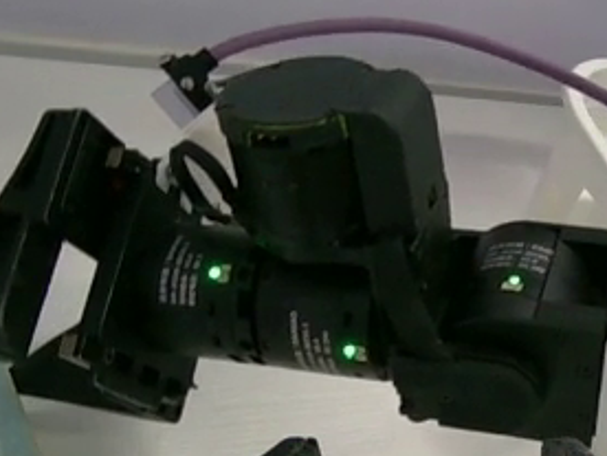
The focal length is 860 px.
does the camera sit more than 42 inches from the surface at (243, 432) No
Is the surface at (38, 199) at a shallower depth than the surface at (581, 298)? No
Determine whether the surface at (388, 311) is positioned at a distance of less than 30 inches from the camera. Yes
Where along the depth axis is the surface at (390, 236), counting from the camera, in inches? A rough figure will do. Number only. 11
